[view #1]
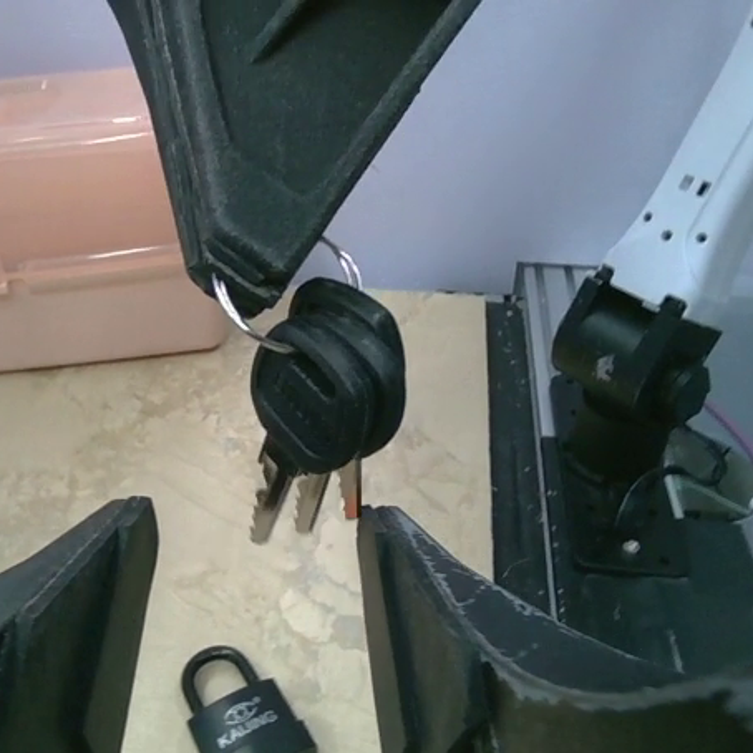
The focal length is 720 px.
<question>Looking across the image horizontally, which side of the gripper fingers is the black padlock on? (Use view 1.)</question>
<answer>left</answer>
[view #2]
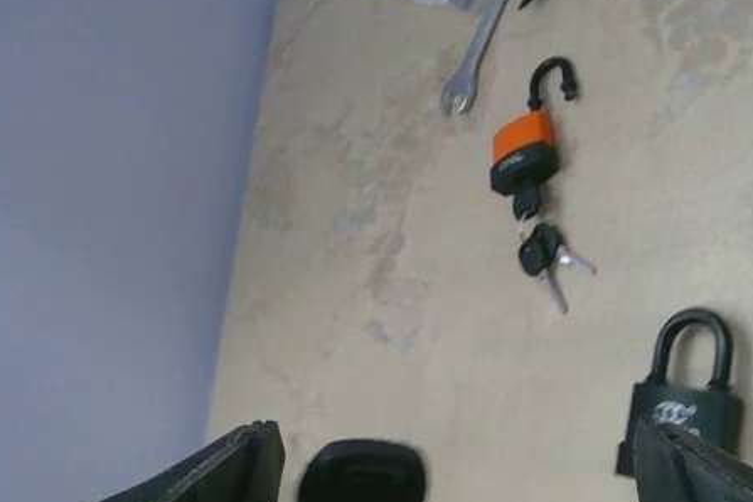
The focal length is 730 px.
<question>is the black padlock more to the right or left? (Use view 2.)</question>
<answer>right</answer>
